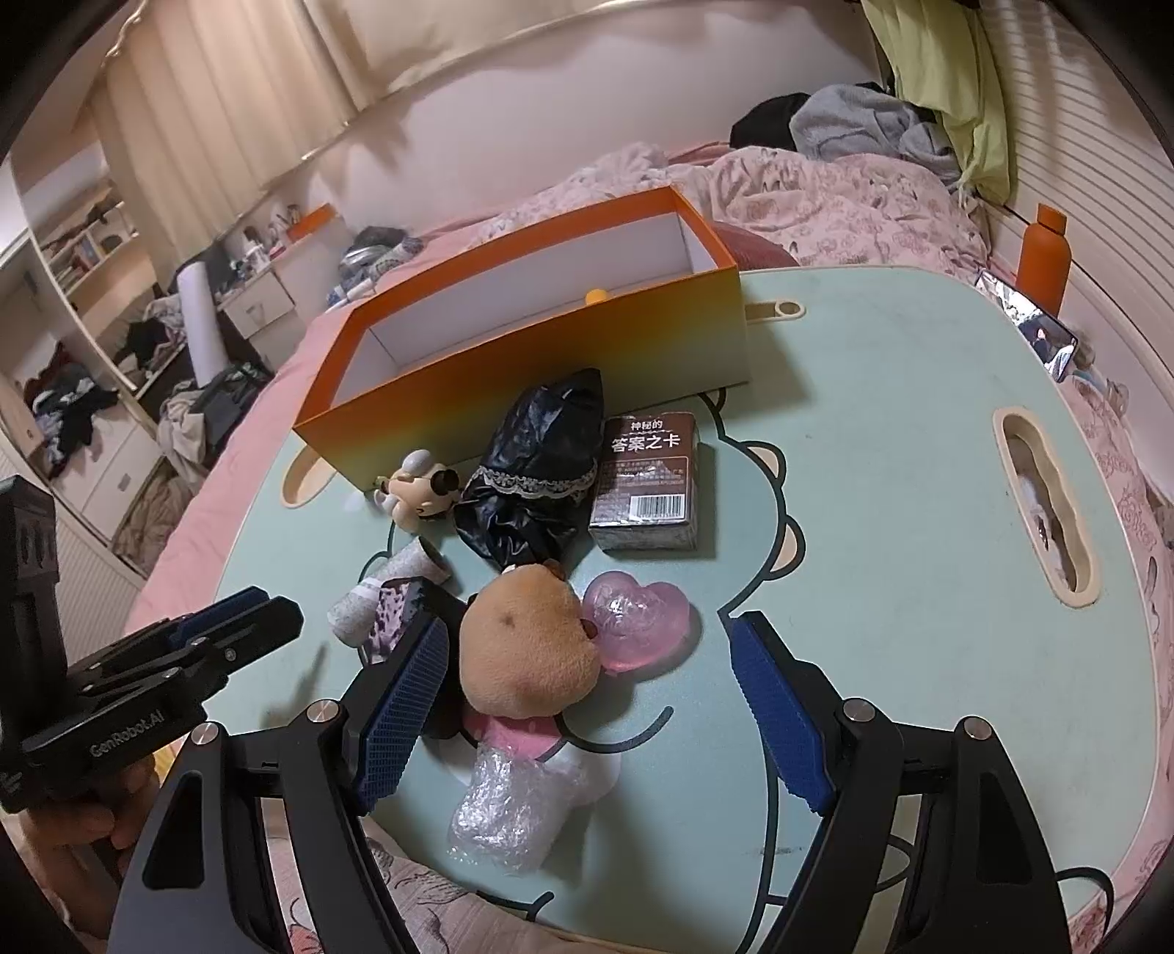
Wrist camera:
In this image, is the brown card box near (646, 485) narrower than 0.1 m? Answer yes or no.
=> yes
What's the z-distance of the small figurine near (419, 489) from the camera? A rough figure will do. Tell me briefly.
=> Close to 0.20 m.
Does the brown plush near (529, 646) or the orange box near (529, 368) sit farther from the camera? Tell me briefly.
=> The orange box is further away.
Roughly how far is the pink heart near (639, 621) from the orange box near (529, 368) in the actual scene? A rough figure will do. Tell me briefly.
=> About 0.12 m apart.
